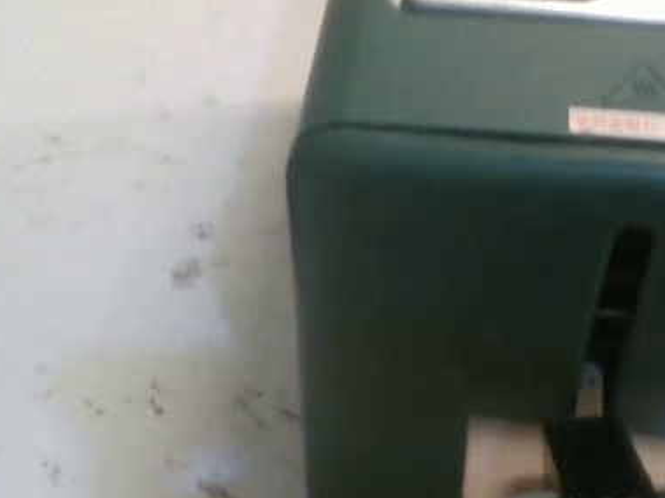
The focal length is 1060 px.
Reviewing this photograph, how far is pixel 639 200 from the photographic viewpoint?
7.25 inches

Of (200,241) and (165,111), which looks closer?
(200,241)

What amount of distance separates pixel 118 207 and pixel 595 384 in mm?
228

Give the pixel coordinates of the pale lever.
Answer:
(502, 463)

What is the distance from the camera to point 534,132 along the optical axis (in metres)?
0.185

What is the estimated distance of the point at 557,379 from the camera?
22.1cm

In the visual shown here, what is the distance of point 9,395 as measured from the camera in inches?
13.48

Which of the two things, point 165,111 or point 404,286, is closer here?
point 404,286

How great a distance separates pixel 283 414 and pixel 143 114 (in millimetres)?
160

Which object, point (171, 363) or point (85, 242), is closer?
point (171, 363)

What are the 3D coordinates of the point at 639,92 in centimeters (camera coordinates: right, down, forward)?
(5.6, -2.9, 19.2)

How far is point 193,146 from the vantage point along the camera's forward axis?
0.425 metres

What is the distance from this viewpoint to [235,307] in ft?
1.200

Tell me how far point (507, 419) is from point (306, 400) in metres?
0.047

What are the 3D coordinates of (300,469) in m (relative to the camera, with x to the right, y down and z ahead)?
(-0.010, 0.067, 0.320)

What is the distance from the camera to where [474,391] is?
22.8 centimetres

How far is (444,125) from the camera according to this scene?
187 mm

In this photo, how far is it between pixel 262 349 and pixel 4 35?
21.1 centimetres
